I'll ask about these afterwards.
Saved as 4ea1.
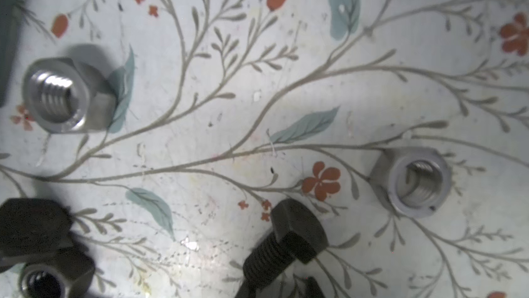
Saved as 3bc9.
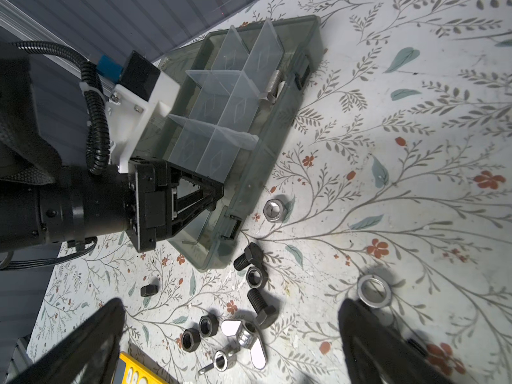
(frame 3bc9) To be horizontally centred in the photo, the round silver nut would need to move left.
